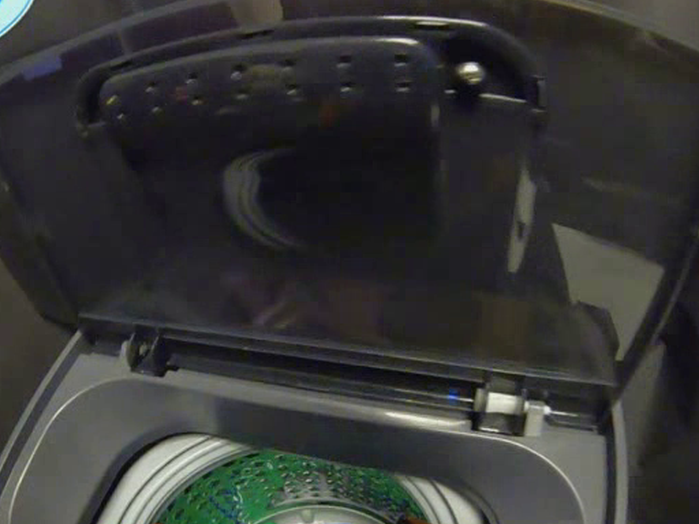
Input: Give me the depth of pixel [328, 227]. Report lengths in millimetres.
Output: About 206 mm
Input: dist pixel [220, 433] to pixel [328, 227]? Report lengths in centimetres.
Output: About 19.0 cm
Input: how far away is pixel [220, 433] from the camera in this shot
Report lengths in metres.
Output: About 0.278 m
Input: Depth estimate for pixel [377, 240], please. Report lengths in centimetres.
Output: About 20.5 cm
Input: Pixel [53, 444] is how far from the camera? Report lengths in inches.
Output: About 9.1 in
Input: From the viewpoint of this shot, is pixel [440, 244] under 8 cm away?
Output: Nope
